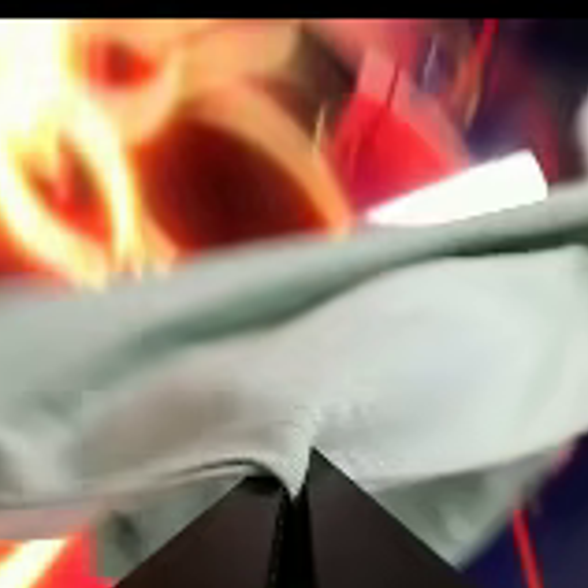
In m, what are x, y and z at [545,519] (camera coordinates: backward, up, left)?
(-0.736, -0.188, -0.209)

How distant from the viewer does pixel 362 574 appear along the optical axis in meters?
0.123

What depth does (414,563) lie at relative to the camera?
0.123 meters

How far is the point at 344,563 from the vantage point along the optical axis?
128 millimetres

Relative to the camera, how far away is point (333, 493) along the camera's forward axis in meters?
0.147

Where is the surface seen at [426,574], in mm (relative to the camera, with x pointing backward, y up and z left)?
(-120, -38, -18)

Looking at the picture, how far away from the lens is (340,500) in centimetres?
14.4

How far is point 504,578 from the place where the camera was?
69.1 cm

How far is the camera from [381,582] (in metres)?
0.120

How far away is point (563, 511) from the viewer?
29.50 inches

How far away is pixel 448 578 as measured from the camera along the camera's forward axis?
0.119m
